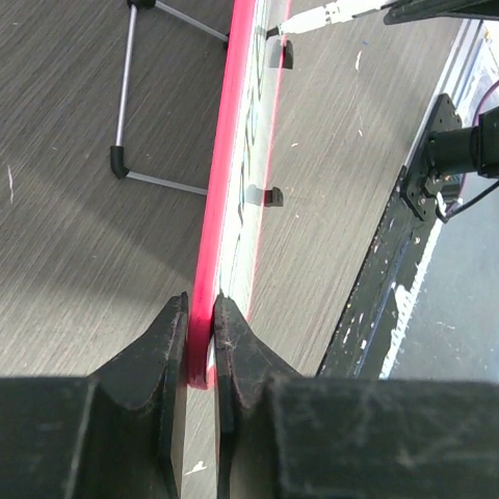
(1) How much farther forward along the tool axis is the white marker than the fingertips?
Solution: 12.8cm
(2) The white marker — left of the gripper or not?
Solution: no
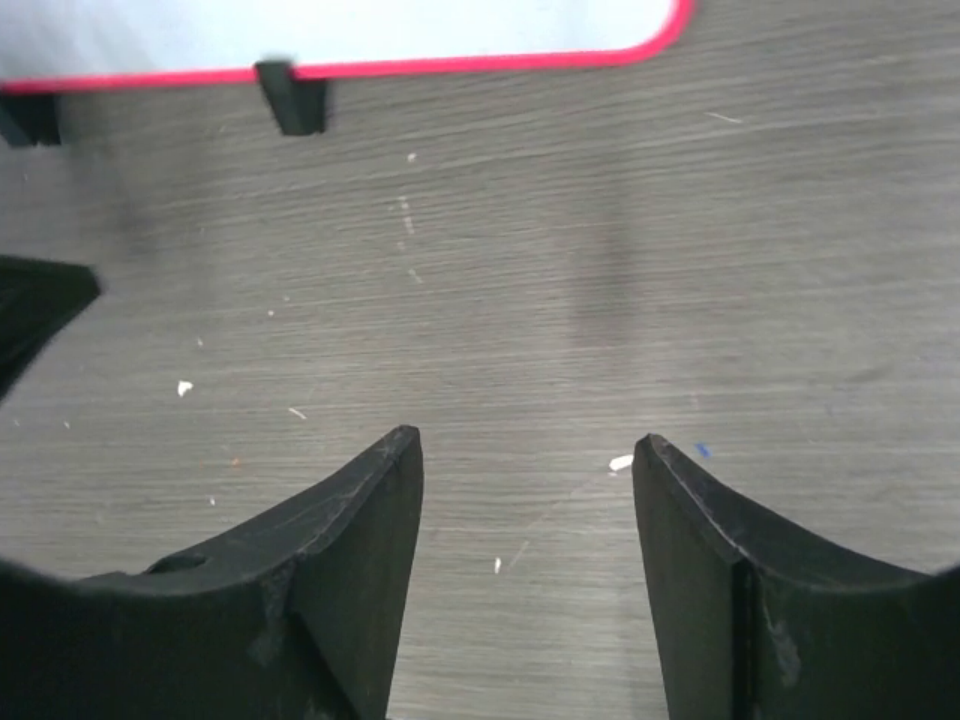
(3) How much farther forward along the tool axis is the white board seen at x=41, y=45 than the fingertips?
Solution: 21.7cm
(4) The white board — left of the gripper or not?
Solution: yes
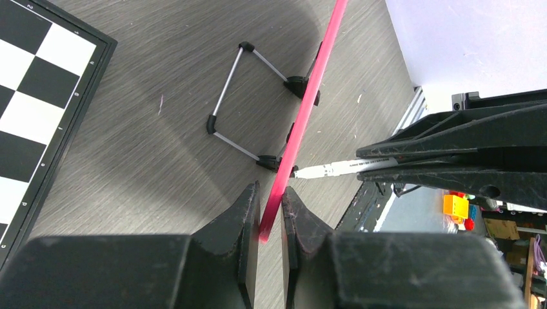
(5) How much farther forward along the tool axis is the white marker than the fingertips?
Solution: 3.8cm
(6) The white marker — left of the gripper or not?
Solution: no
